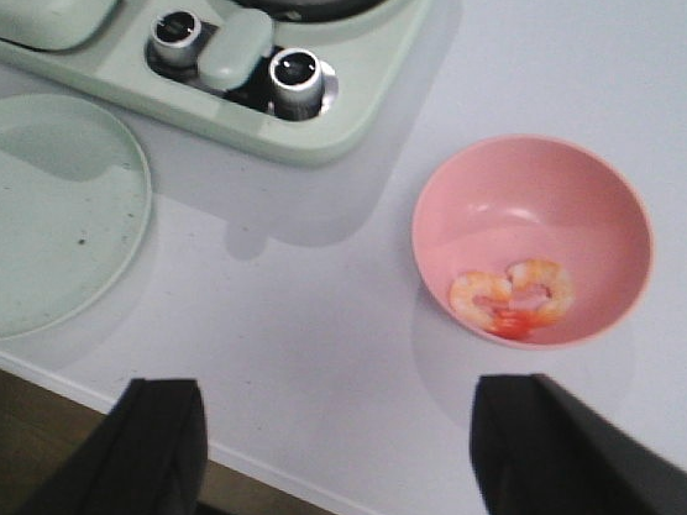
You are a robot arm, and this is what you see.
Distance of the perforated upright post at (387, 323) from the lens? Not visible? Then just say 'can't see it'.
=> can't see it
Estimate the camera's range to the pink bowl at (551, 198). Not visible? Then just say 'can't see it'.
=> 39.6 centimetres
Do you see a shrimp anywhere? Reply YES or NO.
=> YES
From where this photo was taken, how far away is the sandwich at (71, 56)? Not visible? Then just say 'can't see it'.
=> can't see it
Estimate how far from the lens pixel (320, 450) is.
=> 36.5 centimetres
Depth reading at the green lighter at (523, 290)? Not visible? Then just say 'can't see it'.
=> can't see it
